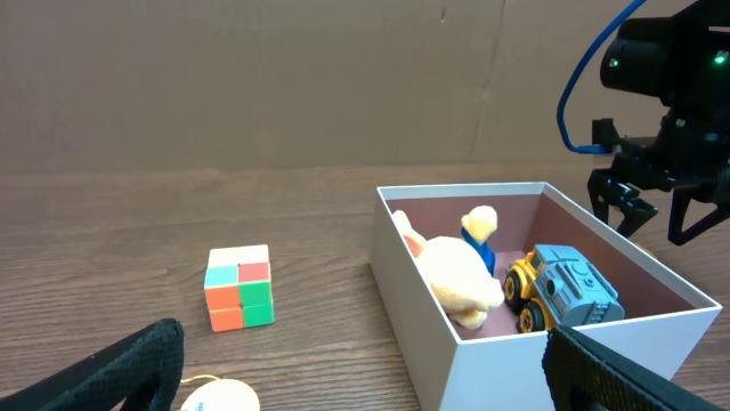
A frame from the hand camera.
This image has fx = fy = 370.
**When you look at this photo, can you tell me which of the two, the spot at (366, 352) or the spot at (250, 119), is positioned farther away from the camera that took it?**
The spot at (250, 119) is further.

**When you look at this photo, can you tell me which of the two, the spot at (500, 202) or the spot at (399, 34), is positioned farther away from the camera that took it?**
The spot at (399, 34) is further.

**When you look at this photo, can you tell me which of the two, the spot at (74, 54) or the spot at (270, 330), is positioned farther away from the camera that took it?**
The spot at (74, 54) is further.

